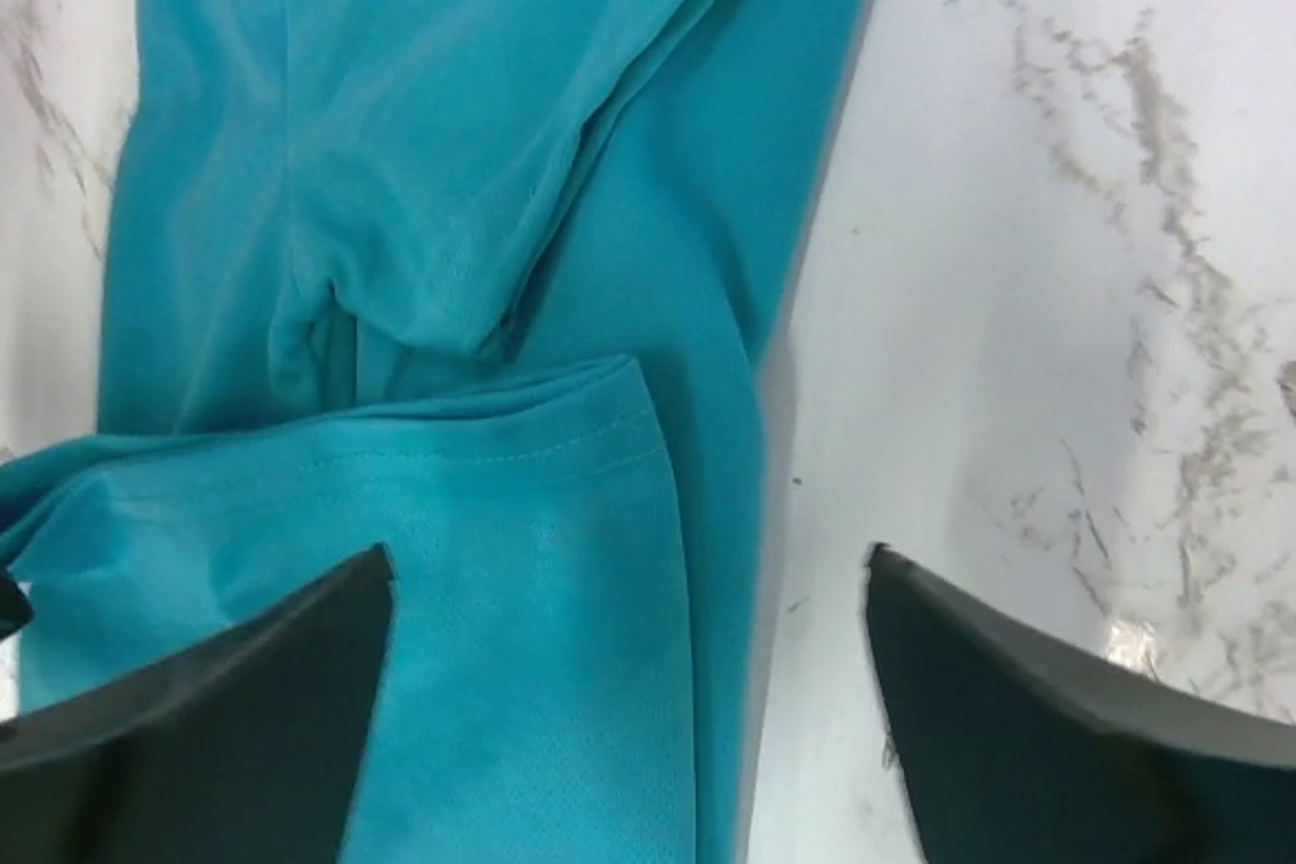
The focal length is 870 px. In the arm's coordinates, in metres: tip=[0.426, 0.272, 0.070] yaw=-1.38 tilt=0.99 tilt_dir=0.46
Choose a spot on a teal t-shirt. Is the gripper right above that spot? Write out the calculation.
Teal t-shirt: pixel (461, 184)
Spot straight below the gripper: (687, 564)
Error right in the image: about -0.046 m
Error up in the image: about 0.082 m
Image right, in the arm's axes = (cos(yaw), sin(yaw)) = (cos(-1.38), sin(-1.38)) = (0.190, -0.982)
Image up, in the arm's axes = (-sin(yaw), cos(yaw)) = (0.982, 0.190)
Move = error right * image right + error up * image up = -0.046 * (0.190, -0.982) + 0.082 * (0.982, 0.190) = (0.072, 0.061) m
Target = tip + move = (0.426, 0.272) + (0.072, 0.061) = (0.498, 0.333) m
Length of the move = sqrt(0.072^2 + 0.061^2) = 0.094 m
Lined up (within 0.02 m)? 0.094 >= 0.02, so no
